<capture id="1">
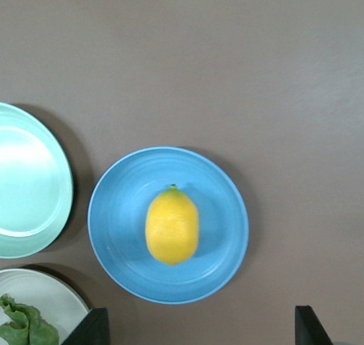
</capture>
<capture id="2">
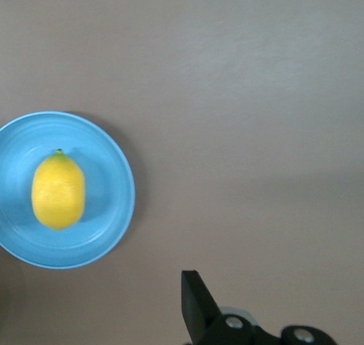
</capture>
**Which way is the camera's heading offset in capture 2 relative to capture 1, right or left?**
Right.

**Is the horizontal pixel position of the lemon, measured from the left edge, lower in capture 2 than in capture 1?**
Yes.

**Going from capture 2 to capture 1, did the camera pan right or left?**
Left.

